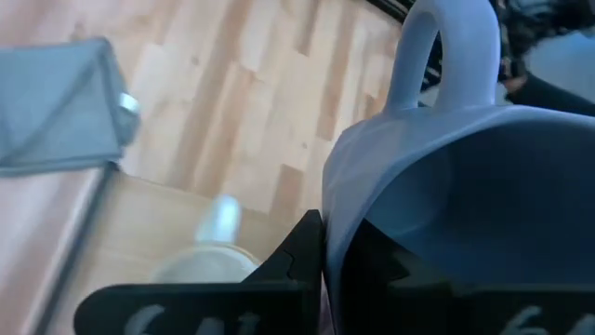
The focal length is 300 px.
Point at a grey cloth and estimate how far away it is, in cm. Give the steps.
Pixel: (67, 126)
Edges: (58, 45), (71, 168)
Size in pixels = sqrt((71 - 58)**2 + (168 - 45)**2) = 124 px
Physical size ~ 16.4 cm
Distance from the camera = focal length * physical size / size in pixels = 300 * 16.4 / 124 = 39.7 cm
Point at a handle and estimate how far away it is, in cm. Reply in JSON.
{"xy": [218, 229], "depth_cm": 30.8}
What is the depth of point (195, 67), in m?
0.492
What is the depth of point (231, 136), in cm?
49.9
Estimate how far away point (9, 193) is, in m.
0.361
